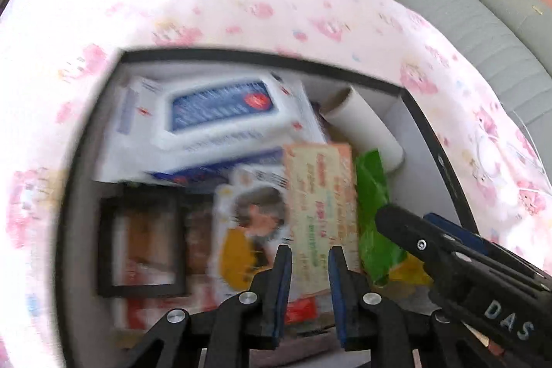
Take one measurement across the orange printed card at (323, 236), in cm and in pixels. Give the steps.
Physical size ≈ 10.8 cm
Opposite edges: (317, 144), (327, 290)
Size in the image = √((327 - 317)² + (290 - 144)²) = 146 px
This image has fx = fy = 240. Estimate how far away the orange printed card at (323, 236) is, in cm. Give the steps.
Distance from the camera = focal length × physical size / size in the image = 240 × 10.8 / 146 = 17.8 cm
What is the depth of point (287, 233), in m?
0.16
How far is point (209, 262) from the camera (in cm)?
14.1
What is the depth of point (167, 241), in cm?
13.5
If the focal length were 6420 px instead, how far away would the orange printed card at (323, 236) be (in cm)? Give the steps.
Distance from the camera = focal length × physical size / size in the image = 6420 × 10.8 / 146 = 474.9 cm
